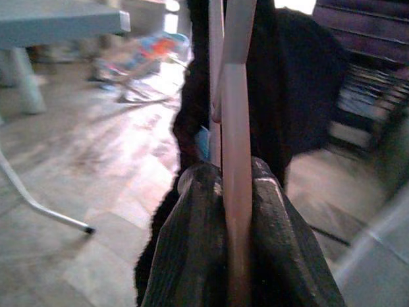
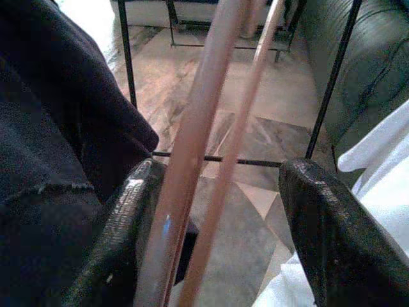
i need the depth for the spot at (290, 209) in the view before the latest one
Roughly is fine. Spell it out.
Seven centimetres.

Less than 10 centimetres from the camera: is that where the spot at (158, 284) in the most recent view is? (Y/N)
Y.

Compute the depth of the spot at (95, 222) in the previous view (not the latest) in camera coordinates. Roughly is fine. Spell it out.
Ninety-six centimetres.

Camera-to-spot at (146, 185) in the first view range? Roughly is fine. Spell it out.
One hundred fourteen centimetres.

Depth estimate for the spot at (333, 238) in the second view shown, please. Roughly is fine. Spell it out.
Six centimetres.

